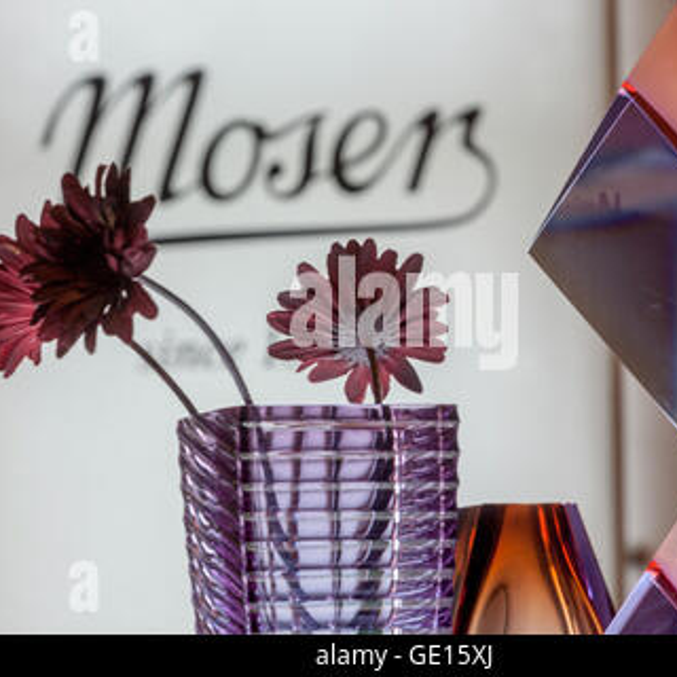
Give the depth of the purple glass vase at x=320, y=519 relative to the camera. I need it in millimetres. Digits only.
785

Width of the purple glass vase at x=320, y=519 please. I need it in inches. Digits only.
4.7

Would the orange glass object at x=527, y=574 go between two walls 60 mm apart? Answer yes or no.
No

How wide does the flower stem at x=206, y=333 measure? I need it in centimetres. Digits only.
0.5

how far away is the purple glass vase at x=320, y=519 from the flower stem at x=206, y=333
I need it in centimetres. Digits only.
14.7

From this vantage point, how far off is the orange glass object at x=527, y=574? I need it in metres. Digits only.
0.887

